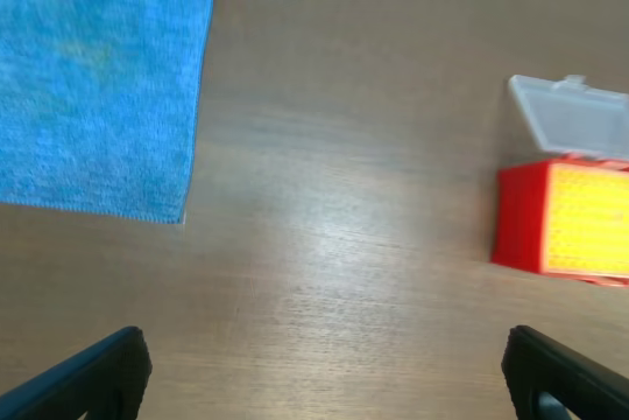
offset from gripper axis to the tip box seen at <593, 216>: Right by 20 centimetres and down by 5 centimetres
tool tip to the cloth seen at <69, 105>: 27 centimetres
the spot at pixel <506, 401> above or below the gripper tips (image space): Below
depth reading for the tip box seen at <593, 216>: 28 centimetres
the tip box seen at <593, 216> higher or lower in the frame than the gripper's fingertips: Higher
